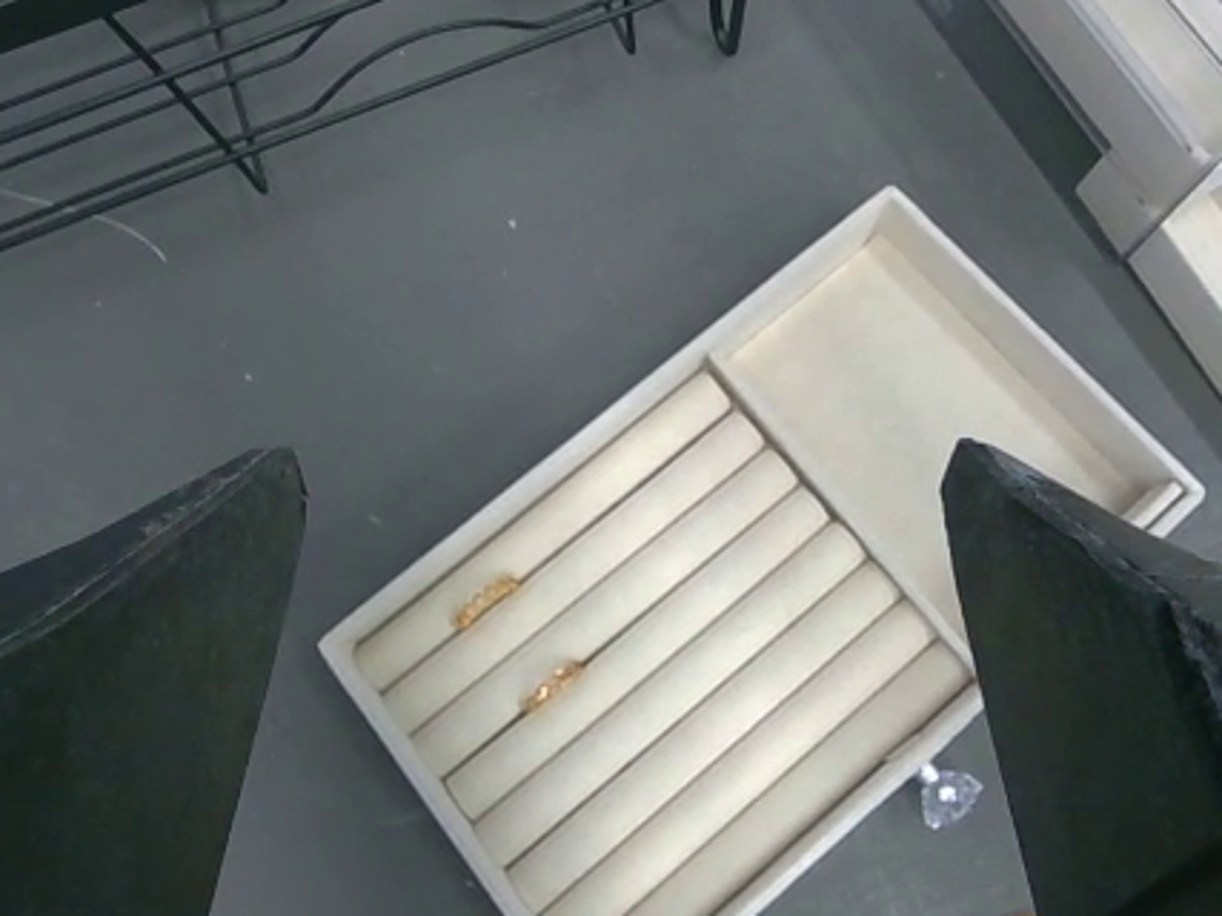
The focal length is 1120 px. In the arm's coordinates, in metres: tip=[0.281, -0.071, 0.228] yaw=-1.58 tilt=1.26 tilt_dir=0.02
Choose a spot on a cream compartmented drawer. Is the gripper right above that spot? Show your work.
Cream compartmented drawer: pixel (648, 685)
Spot straight below the gripper: (674, 644)
Error right in the image ≈ -0.008 m
Error up in the image ≈ -0.011 m
Image right, in the arm's axes = (cos(yaw), sin(yaw)) = (cos(-1.58), sin(-1.58)) = (-0.009, -1.000)
Image up, in the arm's axes = (-sin(yaw), cos(yaw)) = (1.000, -0.009)
Move = error right × image right + error up × image up = -0.008 × (-0.009, -1.000) + (-0.011) × (1.000, -0.009) = (-0.011, 0.008) m
Goal = tip + move = (0.281, -0.071) + (-0.011, 0.008) = (0.270, -0.063) m
Length of the move = √((-0.011)² + 0.008²) = 0.014 m
Lined up (within 0.02 m)? 0.014 < 0.02, so yes
